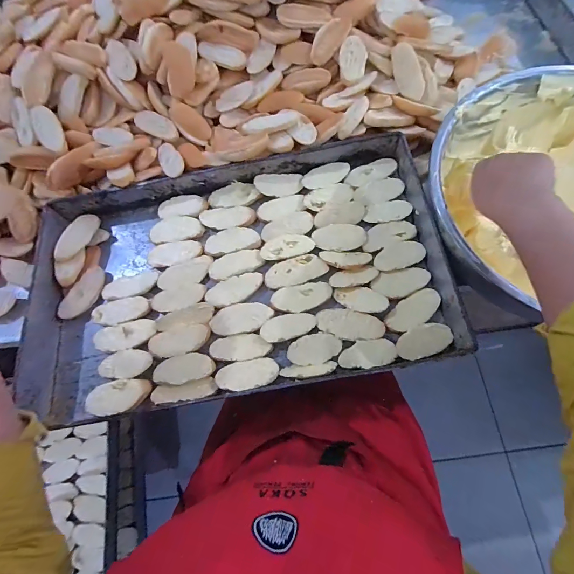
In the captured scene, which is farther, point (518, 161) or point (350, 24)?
point (350, 24)

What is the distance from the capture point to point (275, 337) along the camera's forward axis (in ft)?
1.639

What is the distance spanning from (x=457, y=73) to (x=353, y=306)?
51.9 centimetres

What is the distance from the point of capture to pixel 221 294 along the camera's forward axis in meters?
0.534

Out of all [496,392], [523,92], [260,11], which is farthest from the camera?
[496,392]

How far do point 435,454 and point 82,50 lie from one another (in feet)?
4.487

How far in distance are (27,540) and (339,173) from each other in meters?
0.596

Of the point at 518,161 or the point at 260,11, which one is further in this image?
the point at 260,11

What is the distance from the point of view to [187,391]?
494mm

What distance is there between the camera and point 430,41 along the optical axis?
55.8 cm

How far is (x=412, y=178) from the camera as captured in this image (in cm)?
51.2

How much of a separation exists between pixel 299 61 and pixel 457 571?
0.728 meters

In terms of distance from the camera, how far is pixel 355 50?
0.554 metres

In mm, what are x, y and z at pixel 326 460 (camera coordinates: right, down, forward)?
(48, 204, 402)

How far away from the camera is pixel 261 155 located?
537 millimetres

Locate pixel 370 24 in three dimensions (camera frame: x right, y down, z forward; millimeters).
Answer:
(162, -505, 598)

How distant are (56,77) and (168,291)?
17.90 inches

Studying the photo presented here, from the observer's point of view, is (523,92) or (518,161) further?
(523,92)

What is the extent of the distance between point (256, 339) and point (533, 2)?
2.958 feet

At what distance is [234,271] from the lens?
1.776 feet

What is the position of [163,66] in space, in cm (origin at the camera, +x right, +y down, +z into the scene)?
(-20.9, -37.9, 55.5)

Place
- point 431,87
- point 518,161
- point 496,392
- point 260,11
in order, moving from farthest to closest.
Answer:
point 496,392, point 260,11, point 431,87, point 518,161

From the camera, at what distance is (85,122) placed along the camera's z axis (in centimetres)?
61.7
